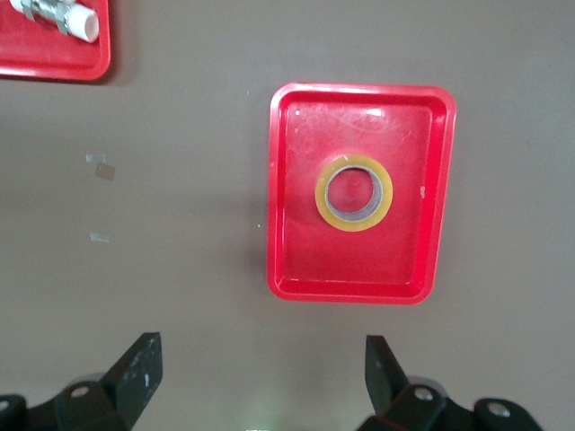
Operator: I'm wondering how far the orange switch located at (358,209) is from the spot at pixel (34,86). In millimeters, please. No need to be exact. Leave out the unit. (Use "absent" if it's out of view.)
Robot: absent
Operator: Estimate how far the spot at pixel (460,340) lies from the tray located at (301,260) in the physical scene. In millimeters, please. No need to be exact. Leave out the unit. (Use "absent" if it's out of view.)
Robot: 312
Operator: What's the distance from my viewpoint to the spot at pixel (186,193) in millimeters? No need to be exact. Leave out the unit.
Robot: 554
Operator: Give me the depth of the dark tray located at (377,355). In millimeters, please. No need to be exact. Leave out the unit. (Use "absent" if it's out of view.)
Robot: absent
